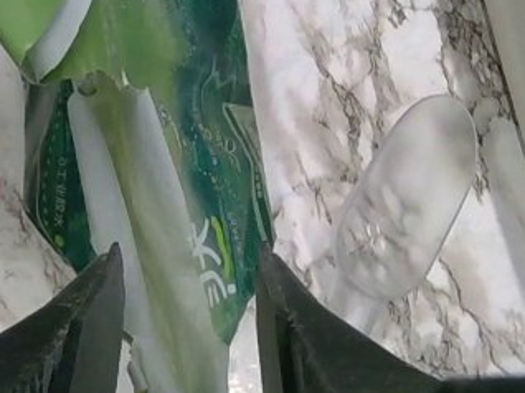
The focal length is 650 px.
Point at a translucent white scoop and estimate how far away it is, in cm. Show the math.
Position in the image: (403, 205)
Opposite edges: (357, 186), (445, 235)
Span in the image = sqrt((445 - 357)^2 + (235 - 186)^2) = 101 px
Physical span: about 6.5 cm
Distance = focal length * physical span / span in the image = 650 * 6.5 / 101 = 41.8 cm
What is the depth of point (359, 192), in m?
0.399
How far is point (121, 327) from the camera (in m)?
0.141
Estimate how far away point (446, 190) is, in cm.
40.9
